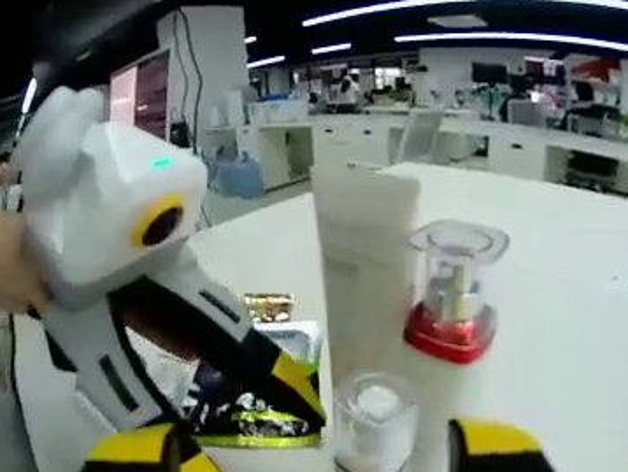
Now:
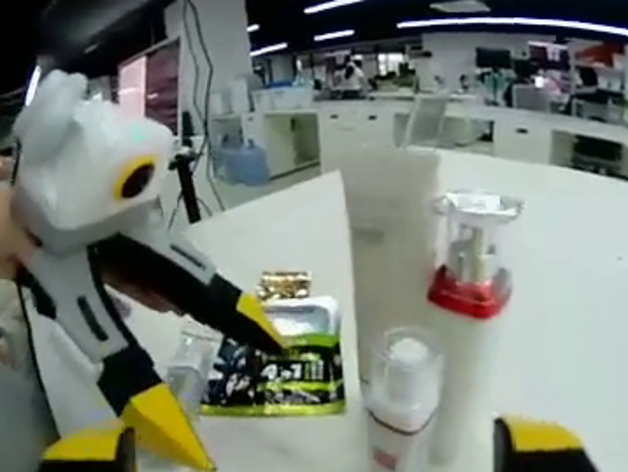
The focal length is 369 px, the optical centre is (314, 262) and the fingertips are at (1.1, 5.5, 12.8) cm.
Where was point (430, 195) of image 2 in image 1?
[410, 227]
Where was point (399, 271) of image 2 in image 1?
[373, 306]
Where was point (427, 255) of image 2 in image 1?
[404, 290]
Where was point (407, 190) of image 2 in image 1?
[385, 220]
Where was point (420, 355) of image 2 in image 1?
[390, 405]
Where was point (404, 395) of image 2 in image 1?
[372, 448]
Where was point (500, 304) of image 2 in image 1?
[482, 348]
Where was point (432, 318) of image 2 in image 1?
[408, 360]
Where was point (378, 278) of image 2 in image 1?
[350, 312]
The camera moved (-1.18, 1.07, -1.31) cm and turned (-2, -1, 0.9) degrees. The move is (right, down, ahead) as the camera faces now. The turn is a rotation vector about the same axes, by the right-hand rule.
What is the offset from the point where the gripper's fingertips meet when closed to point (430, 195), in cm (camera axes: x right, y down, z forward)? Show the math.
Match in image 1: (410, 227)
Lens distortion: too large to triangulate
Depth by eye ≈ 16.6 cm
Right of the camera ≈ 5.5 cm
Down from the camera ≈ -3.2 cm
From the fingertips = (right, down, depth) − fingertips = (5.5, -3.2, 16.6) − (1.1, 5.5, 12.8) = (4.4, -8.7, 3.8) cm
Is that point where the fingertips would close? no
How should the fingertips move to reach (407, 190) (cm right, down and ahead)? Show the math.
Match in image 1: (385, 220)
Lens distortion: too large to triangulate
Depth by eye ≈ 17.1 cm
Right of the camera ≈ 4.5 cm
Down from the camera ≈ -3.5 cm
From the fingertips = (right, down, depth) − fingertips = (4.5, -3.5, 17.1) − (1.1, 5.5, 12.8) = (3.4, -9.0, 4.3) cm
Is that point where the fingertips would close? no
